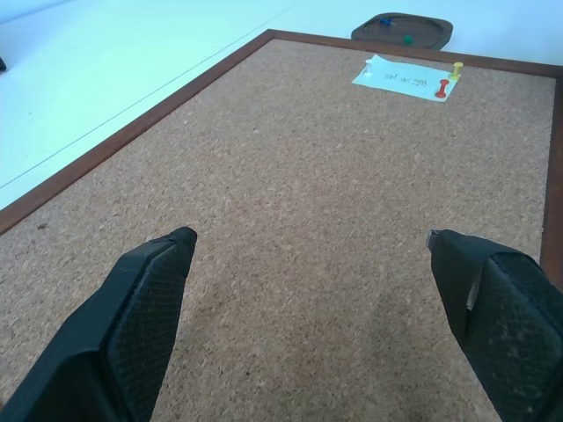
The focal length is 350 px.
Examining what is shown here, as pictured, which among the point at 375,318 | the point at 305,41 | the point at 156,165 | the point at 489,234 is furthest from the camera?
the point at 305,41

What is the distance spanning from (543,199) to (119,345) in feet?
0.694

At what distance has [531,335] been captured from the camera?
60 millimetres

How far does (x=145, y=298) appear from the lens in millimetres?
70

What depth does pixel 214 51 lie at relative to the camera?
0.379m

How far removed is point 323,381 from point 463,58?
0.299m

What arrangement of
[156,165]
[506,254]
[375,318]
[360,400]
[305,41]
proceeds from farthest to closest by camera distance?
[305,41] → [156,165] → [375,318] → [360,400] → [506,254]

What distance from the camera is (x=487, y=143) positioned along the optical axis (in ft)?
0.714

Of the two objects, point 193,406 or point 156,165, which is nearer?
point 193,406

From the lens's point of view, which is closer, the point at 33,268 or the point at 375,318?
the point at 375,318

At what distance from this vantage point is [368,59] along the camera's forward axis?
0.316 meters

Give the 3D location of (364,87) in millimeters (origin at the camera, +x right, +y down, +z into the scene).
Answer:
(68, -106, 279)

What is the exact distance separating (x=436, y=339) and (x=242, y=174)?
0.139 m

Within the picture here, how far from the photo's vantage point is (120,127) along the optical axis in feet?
0.915

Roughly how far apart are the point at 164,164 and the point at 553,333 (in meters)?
0.217

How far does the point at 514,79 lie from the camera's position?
0.270m

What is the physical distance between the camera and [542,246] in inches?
6.39

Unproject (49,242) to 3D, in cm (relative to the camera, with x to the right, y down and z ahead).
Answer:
(-12.7, 1.4, 18.6)

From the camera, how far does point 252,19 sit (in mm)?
445

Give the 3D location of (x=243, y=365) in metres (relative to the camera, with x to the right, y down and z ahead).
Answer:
(-0.015, 0.058, 0.134)

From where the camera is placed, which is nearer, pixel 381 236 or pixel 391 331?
pixel 391 331

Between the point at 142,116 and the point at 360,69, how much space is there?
0.190 meters

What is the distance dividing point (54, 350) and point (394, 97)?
270 millimetres
